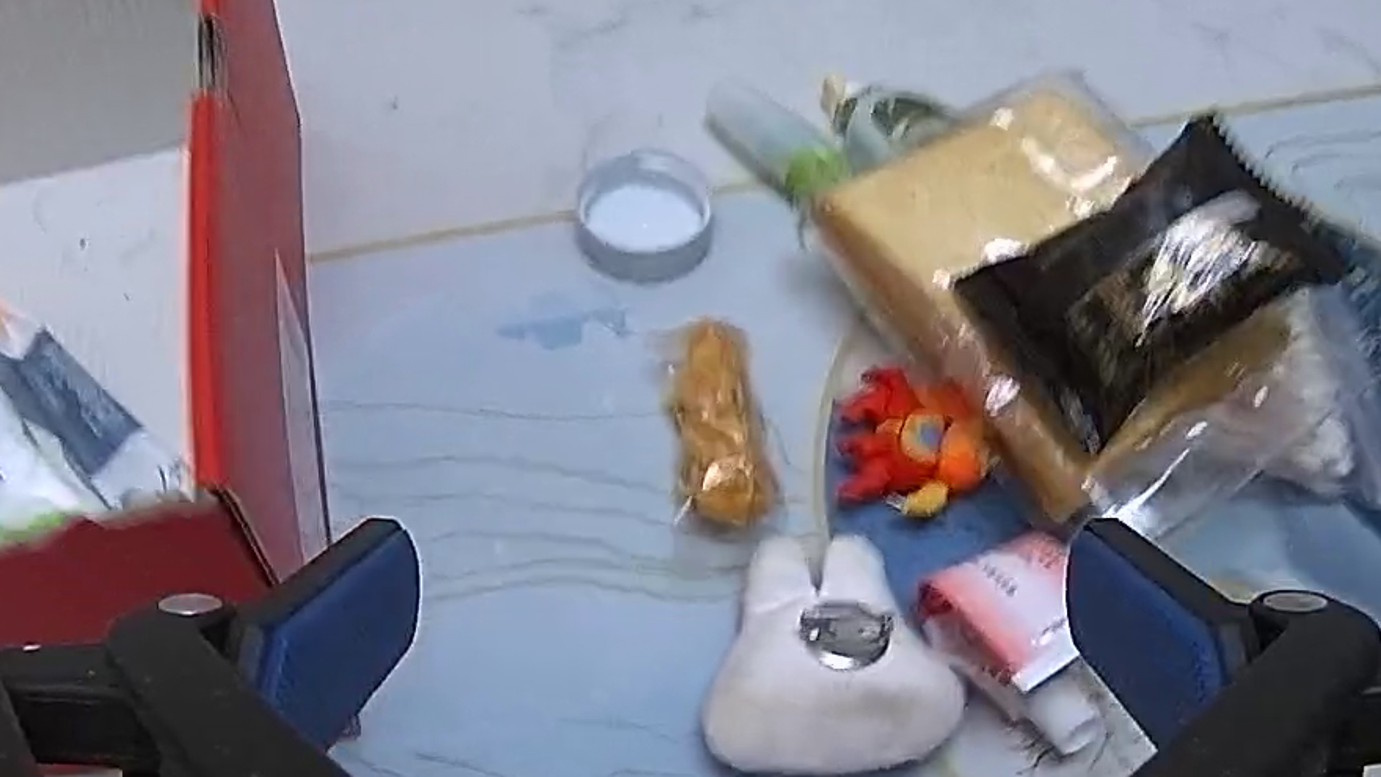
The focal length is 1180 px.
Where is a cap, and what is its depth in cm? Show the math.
Pixel: (644, 215)
Endpoints: (573, 217), (713, 217)
Span in pixels = 713 - 573 = 140 px
Real span ≈ 4.1 cm
Distance from the camera = focal length × real span / span in pixels = 1180 × 4.1 / 140 = 34.6 cm
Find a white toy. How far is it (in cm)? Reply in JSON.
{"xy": [829, 694], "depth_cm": 22.5}
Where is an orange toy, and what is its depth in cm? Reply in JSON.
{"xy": [915, 443], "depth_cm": 28.2}
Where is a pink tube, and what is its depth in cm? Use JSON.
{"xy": [1009, 600], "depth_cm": 24.0}
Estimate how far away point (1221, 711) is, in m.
0.079
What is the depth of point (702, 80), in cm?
39.4
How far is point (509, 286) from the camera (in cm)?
32.6
